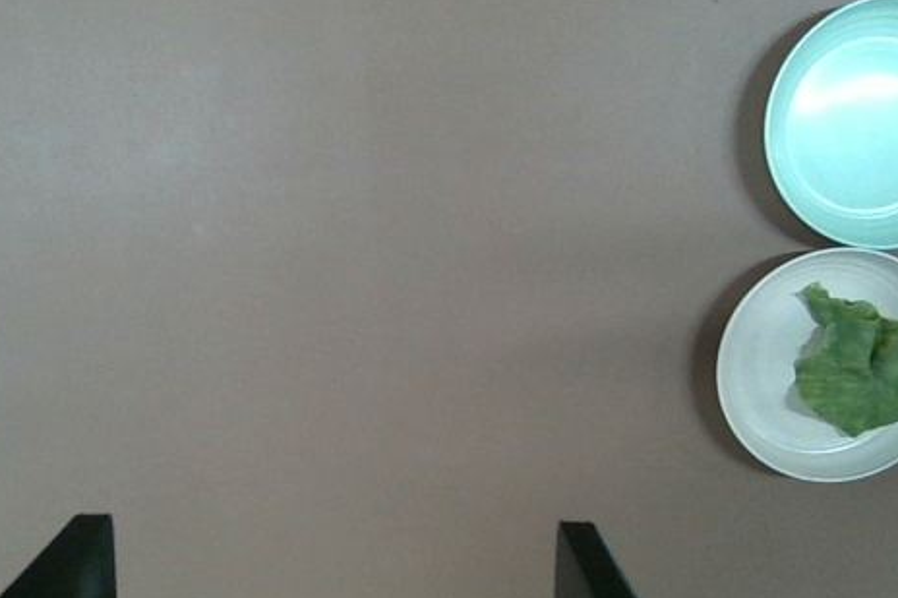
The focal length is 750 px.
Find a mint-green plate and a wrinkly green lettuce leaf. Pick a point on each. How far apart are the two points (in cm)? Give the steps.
Mint-green plate: at (883, 101), depth ≈ 59.7 cm
Wrinkly green lettuce leaf: at (866, 374), depth ≈ 60.8 cm
Offset across the image ≈ 22.1 cm
Depth offset = 60.8 - 59.7 = 1.1 cm
Total distance = √(offset across the image² + depth offset²) = √(22.1² + 1.1²) = 22.1 cm
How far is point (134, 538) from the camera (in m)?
0.66
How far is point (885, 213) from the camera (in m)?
0.60
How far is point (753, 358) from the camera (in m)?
0.63
